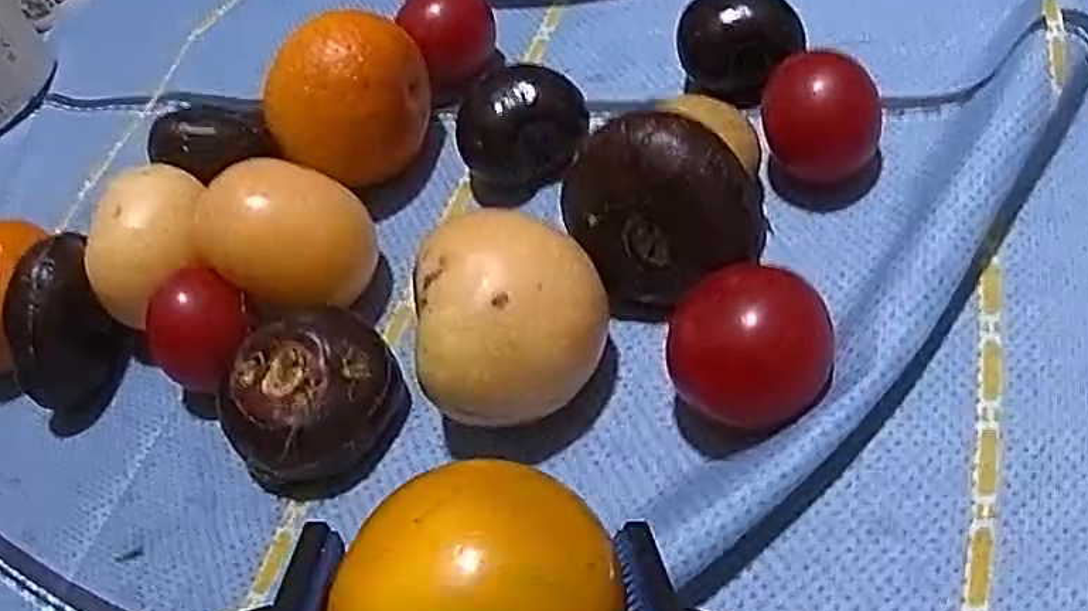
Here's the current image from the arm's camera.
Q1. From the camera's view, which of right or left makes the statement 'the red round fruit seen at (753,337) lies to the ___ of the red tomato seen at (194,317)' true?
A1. right

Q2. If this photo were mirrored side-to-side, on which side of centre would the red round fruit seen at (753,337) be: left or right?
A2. left

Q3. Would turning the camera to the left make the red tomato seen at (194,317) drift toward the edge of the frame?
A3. no

